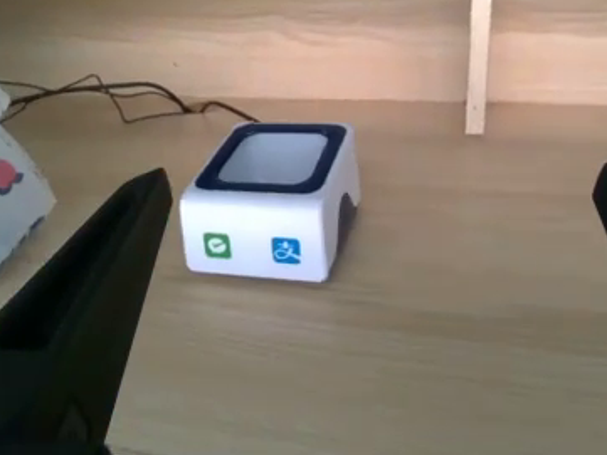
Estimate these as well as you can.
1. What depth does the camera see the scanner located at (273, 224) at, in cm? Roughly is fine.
I'd estimate 34 centimeters.
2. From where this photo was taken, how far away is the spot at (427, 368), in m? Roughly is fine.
Looks like 0.29 meters.
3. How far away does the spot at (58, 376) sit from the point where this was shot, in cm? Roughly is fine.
8 centimeters.
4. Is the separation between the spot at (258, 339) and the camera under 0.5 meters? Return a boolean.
true
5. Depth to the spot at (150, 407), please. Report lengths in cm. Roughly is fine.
Maybe 29 centimeters.
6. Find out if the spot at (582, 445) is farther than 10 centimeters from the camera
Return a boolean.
true
